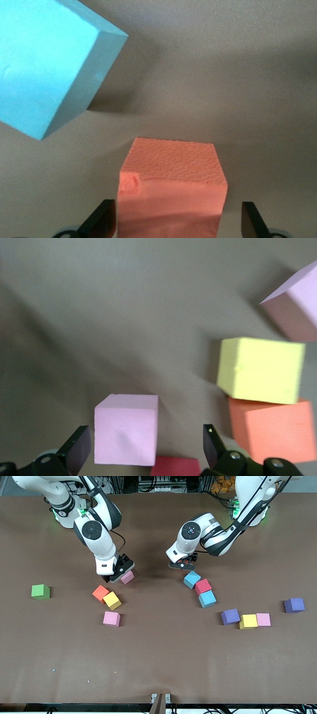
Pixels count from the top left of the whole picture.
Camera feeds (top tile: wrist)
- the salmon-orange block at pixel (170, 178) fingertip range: 2.2 in.
